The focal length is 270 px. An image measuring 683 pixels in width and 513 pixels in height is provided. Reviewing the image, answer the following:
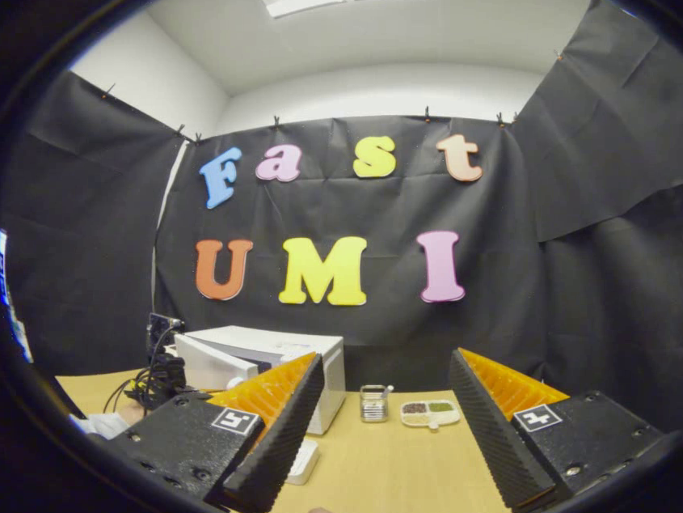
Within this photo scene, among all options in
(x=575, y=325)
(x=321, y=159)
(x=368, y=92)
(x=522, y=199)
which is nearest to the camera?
(x=575, y=325)

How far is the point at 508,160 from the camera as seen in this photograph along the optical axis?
0.920 m

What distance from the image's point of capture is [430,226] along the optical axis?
0.950 meters

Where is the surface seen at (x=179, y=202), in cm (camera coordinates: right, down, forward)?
(-89.4, -32.0, 119.5)

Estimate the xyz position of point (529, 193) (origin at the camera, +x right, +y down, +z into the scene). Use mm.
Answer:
(789, -303, 857)

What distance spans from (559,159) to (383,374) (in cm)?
112.5

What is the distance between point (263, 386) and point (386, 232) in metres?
0.921

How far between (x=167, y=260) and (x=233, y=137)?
32.80 inches

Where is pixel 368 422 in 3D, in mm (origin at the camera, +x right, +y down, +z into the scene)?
(54, 512, 568)

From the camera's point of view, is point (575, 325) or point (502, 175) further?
point (502, 175)

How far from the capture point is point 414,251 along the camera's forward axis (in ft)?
3.089

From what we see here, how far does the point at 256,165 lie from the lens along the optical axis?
117.2 centimetres

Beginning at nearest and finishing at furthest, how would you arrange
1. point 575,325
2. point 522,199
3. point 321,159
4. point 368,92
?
1. point 575,325
2. point 522,199
3. point 321,159
4. point 368,92

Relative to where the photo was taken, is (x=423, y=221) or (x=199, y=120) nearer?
(x=423, y=221)

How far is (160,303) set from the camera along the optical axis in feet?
3.452

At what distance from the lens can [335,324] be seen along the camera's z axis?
954mm

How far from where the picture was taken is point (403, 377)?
0.850 metres

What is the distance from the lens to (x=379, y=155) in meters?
1.052

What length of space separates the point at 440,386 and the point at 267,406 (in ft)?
3.116

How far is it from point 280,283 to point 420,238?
0.591 m

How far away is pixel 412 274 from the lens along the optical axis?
920 millimetres

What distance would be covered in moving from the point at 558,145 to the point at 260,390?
1.100 meters

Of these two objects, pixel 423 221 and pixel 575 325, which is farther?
pixel 423 221
